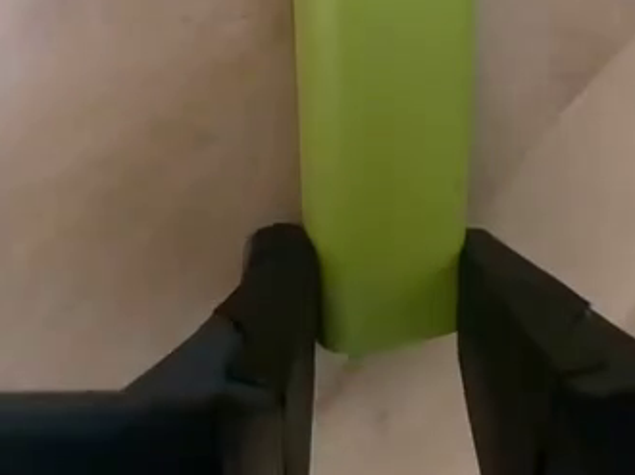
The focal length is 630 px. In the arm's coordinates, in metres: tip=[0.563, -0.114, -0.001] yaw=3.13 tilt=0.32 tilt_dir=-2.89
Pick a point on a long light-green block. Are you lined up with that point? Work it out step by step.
Long light-green block: at (383, 58)
Going straight down, the gripper lands at: (364, 268)
Offset right in the picture ≈ -0.004 m
Offset up in the picture ≈ 0.038 m
Picture right, in the arm's axes = (cos(yaw), sin(yaw)) = (cos(3.13), sin(3.13)) = (-1.000, 0.012)
Picture up, in the arm's axes = (-sin(yaw), cos(yaw)) = (-0.012, -1.000)
Move = offset right × picture right + offset up × picture up = -0.004 × (-1.000, 0.012) + 0.038 × (-0.012, -1.000) = (0.004, -0.038) m
Target = tip + move = (0.563, -0.114) + (0.004, -0.038) = (0.567, -0.152) m
Distance to move = √(0.004² + (-0.038)²) = 0.038 m
Lined up (within 0.02 m)? 0.038 ≥ 0.02, so no
